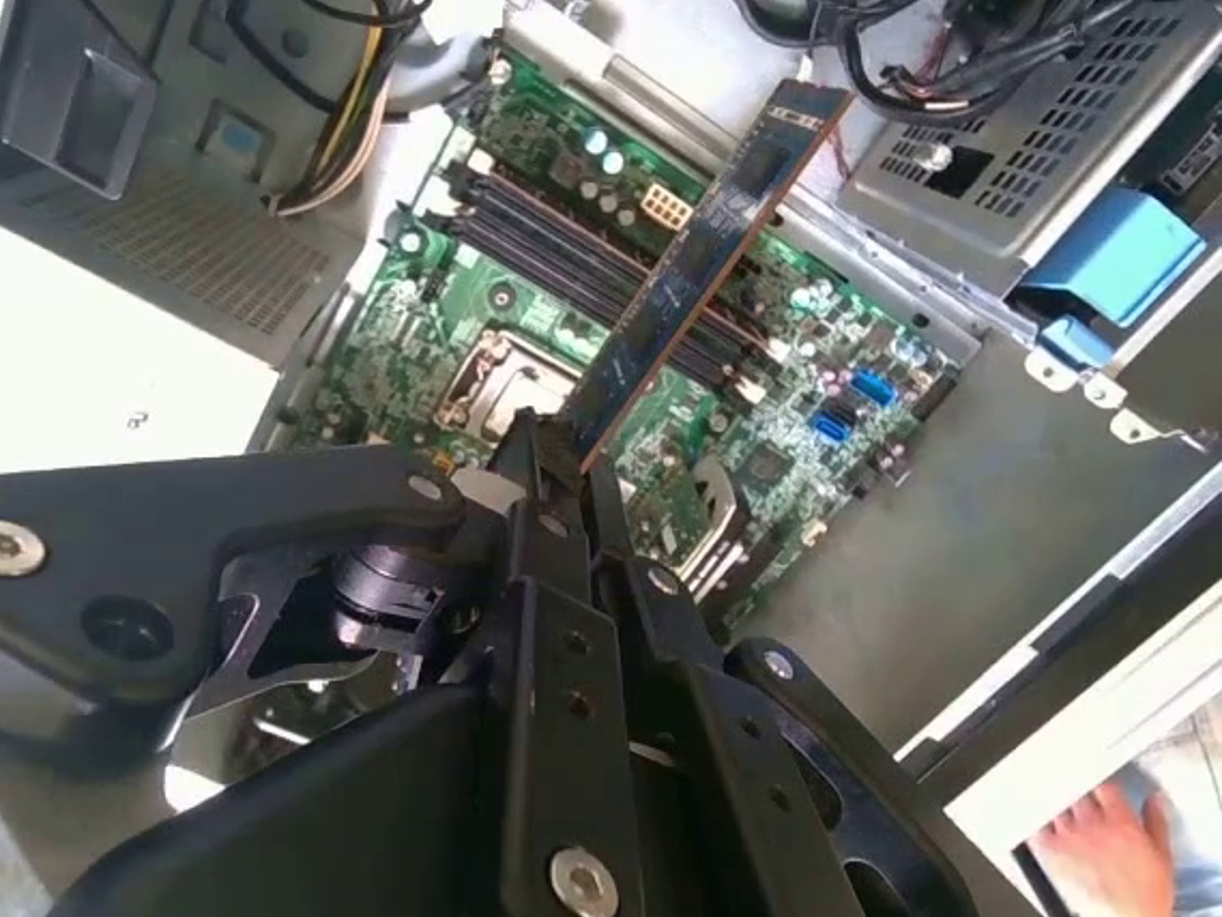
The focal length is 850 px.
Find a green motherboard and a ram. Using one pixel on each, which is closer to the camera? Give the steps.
Green motherboard: at (490, 316), depth ≈ 36.4 cm
Ram: at (711, 265), depth ≈ 14.2 cm
Depths: 14.2 < 36.4
Answer: ram
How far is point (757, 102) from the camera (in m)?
0.339
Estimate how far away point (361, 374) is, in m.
0.376
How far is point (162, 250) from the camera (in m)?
0.246
